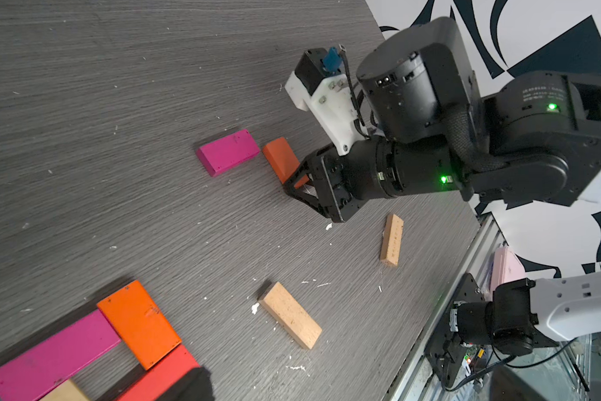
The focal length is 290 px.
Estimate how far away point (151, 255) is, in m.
0.255
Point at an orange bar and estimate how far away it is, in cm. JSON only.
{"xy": [279, 153], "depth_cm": 35.3}
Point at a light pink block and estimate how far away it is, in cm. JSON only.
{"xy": [29, 376], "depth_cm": 18.5}
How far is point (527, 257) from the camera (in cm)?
70.1
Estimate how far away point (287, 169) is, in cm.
35.4
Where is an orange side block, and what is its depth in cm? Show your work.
Location: (130, 309)
Endpoints: (116, 291), (164, 355)
Size in the image = √((164 − 116)² + (355 − 291)²) = 80 px
Real size ≈ 5.9 cm
Distance = focal length × real size / size in the image = 290 × 5.9 / 80 = 21.4 cm
